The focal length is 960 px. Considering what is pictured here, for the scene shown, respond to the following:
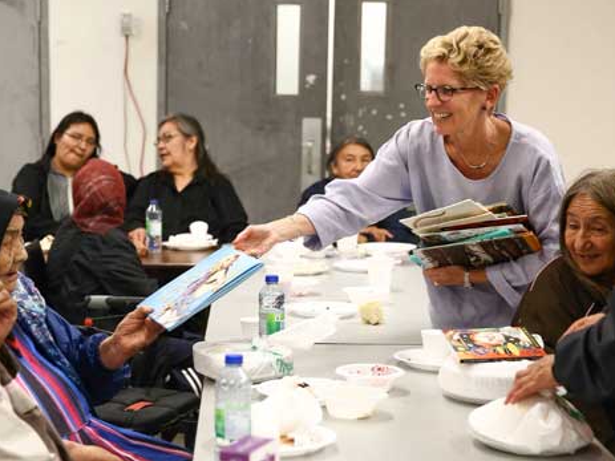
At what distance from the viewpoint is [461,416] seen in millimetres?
2240

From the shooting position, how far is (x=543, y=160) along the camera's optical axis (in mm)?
2831

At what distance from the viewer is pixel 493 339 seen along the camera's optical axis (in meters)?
2.36

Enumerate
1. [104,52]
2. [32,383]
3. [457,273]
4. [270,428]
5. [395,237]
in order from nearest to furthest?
[270,428] < [32,383] < [457,273] < [395,237] < [104,52]

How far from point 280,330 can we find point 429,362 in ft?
1.47

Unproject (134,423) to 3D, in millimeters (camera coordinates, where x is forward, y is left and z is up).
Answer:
(2972, 537, -599)

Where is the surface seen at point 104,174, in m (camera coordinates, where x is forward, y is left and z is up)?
(4.08, 0.87, 0.24)

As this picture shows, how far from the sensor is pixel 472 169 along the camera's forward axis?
2918 millimetres

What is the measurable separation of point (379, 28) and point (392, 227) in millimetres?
1875

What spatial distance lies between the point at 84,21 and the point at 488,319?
4.68 meters

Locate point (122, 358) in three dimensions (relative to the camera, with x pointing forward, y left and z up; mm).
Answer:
(2760, 533, -368)

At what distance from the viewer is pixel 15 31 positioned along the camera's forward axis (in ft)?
22.1

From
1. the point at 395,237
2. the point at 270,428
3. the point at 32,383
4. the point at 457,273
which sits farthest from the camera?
the point at 395,237

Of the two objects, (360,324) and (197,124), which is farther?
(197,124)

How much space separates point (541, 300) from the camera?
2.65 meters

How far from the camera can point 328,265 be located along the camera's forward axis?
15.1 feet

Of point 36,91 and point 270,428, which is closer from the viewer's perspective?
point 270,428

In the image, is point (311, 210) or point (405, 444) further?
point (311, 210)

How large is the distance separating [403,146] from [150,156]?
411 cm

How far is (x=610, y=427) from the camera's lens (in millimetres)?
2254

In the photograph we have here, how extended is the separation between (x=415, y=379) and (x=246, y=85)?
4626 mm

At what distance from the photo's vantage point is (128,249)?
4007 millimetres

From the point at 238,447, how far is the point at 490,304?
1593mm
